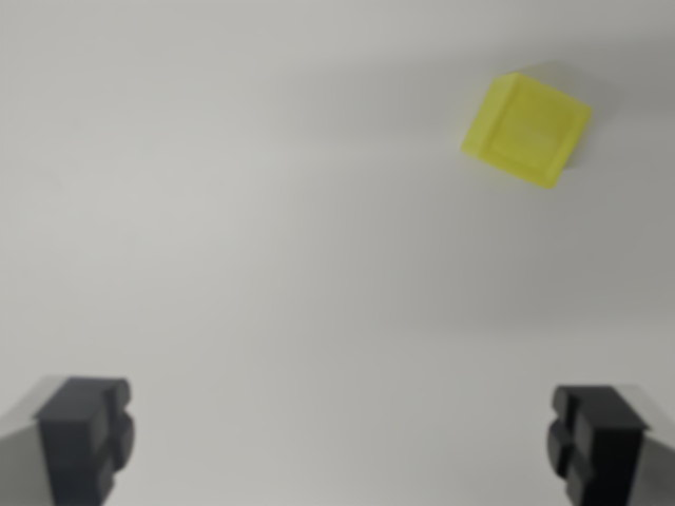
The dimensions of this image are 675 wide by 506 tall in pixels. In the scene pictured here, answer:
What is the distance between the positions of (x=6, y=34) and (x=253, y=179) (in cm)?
19.1

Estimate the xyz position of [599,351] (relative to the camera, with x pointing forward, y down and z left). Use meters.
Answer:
(0.424, 0.077, -0.200)

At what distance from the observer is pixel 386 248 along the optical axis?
40.4 cm

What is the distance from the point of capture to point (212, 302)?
0.415 meters

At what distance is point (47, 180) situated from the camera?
39.1 centimetres

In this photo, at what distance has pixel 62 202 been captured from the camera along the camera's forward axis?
0.395m

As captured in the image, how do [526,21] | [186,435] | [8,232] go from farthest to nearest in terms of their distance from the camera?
[186,435], [8,232], [526,21]

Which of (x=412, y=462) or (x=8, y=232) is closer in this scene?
(x=8, y=232)

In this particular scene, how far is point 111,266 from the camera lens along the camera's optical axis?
40.8 cm

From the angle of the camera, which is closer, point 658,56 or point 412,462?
point 658,56

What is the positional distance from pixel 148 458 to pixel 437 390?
247 millimetres

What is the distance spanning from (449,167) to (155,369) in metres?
0.279

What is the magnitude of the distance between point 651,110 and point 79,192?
16.27 inches

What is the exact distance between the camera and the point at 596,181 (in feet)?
1.283

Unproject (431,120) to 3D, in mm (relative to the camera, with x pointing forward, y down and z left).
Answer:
(380, -95, -61)

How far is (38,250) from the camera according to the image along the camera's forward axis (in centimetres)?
40.5

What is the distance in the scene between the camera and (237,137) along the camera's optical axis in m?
0.384

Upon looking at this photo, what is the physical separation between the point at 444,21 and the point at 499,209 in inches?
5.38

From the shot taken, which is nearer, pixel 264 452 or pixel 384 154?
pixel 384 154

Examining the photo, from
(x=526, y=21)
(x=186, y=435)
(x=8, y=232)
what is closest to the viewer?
(x=526, y=21)

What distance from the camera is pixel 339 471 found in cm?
45.3

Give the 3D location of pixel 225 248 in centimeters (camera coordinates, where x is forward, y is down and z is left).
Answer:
(40.4, -0.5, 9.1)

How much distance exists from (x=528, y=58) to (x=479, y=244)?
134 millimetres
